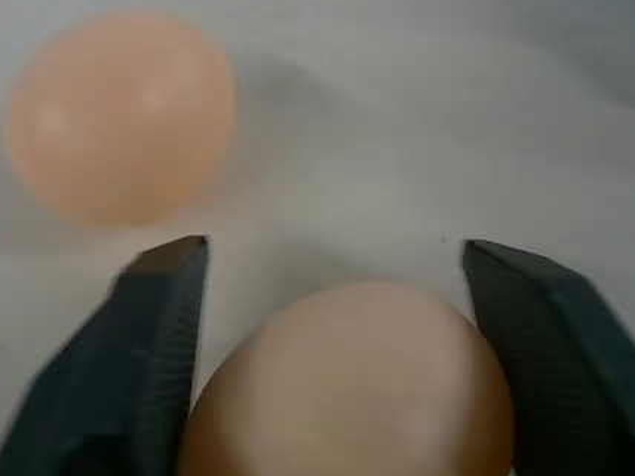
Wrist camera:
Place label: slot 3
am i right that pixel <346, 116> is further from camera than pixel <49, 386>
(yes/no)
Yes
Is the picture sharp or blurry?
The picture is rather blurry and looks low in resolution.
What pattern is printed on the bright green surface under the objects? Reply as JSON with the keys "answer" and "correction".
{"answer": null, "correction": "The surface is not bright green; it is a plain pale grey or whitish colour with no clear printed pattern."}
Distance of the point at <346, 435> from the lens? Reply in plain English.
From the viewpoint of this photo, the point at <346, 435> is 0.07m away.
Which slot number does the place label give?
Slot 3
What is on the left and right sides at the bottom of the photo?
Dark gripper fingers
